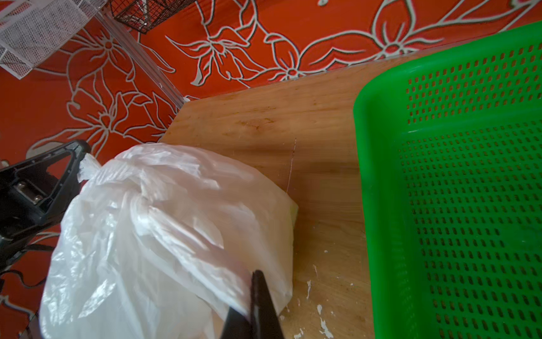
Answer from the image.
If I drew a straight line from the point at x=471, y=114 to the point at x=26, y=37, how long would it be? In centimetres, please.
81.9
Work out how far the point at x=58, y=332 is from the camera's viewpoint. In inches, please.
5.2
